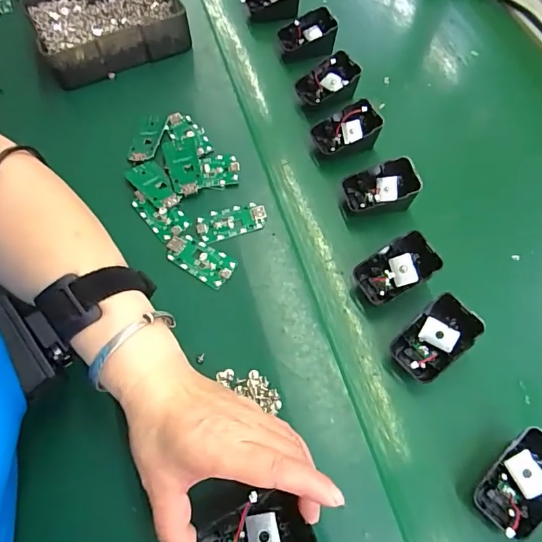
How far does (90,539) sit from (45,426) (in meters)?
0.081

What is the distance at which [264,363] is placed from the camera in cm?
36.0

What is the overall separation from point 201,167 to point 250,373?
0.694 ft

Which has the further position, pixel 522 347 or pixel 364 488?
pixel 522 347

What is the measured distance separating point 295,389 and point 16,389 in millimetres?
189

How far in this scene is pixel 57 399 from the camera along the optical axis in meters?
0.320

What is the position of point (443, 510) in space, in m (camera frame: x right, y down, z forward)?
(0.124, 0.172, 0.312)

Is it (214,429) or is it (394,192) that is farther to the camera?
(394,192)

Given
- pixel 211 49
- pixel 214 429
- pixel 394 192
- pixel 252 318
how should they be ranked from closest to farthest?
1. pixel 214 429
2. pixel 252 318
3. pixel 394 192
4. pixel 211 49

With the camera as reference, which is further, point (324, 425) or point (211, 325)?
point (211, 325)

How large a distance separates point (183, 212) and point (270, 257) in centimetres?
9.6

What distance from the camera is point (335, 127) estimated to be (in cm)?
46.3

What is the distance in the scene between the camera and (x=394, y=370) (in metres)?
0.367

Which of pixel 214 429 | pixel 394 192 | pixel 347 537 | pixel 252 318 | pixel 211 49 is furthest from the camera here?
pixel 211 49

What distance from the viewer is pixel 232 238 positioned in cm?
41.8

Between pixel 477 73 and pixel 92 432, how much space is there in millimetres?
585

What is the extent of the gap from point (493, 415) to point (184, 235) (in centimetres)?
30.4

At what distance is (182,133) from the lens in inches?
18.84

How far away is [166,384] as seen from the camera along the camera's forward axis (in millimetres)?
281

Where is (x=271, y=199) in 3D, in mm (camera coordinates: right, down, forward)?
(1, -70, 435)

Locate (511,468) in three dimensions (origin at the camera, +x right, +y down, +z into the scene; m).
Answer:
(0.172, 0.141, 0.308)

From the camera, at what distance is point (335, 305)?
391 millimetres

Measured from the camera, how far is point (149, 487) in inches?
10.42
